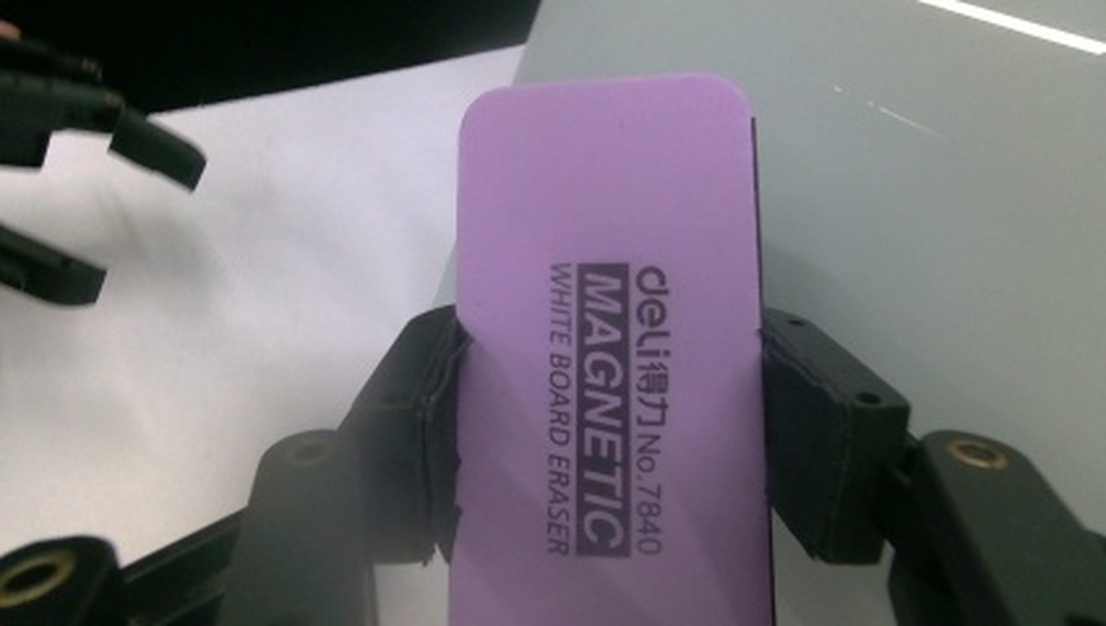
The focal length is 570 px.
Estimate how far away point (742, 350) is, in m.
0.079
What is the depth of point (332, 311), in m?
0.294
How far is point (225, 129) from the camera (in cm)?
40.8
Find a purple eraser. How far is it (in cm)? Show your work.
Location: (611, 536)
Endpoints: (468, 350), (760, 350)
Apparent size = 760 - 468 = 292 px
Actual size: about 4.2 cm
Distance from the camera = focal length * actual size / apparent size = 570 * 4.2 / 292 = 8.2 cm
